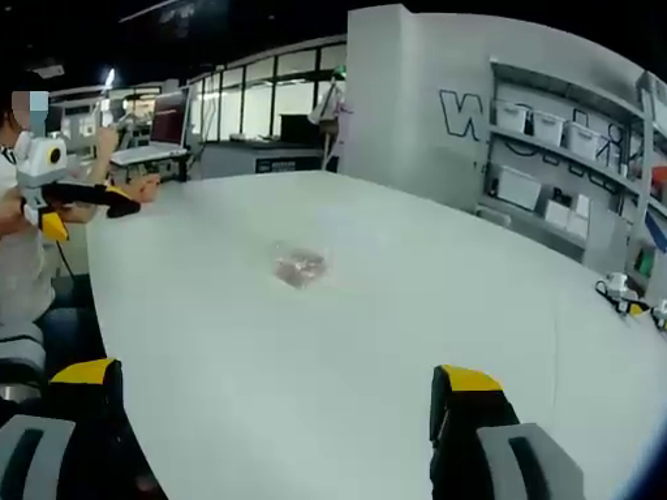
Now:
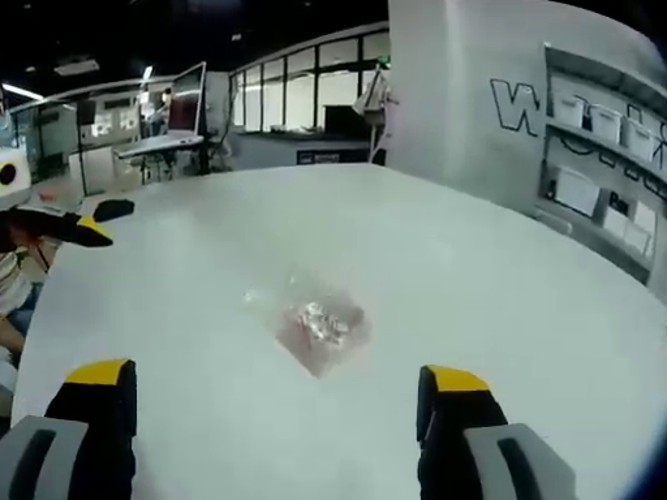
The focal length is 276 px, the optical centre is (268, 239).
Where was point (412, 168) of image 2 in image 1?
[365, 174]
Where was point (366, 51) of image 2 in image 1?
[323, 62]
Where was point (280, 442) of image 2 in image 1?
[285, 314]
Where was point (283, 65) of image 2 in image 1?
[242, 74]
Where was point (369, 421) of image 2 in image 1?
[329, 306]
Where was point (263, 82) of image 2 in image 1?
[222, 90]
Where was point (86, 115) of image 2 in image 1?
[53, 121]
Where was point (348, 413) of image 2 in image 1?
[317, 303]
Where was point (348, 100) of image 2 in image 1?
[303, 110]
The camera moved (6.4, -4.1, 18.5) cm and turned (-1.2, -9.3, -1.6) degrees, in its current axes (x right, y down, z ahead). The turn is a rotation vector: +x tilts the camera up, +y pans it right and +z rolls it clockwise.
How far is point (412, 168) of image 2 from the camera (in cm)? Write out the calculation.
Match in image 1: (365, 174)
Lens distortion: too large to triangulate
Estimated depth ~ 233.1 cm
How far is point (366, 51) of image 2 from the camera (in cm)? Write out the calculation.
Match in image 1: (323, 62)
Lens distortion: too large to triangulate
Estimated depth ~ 307.5 cm
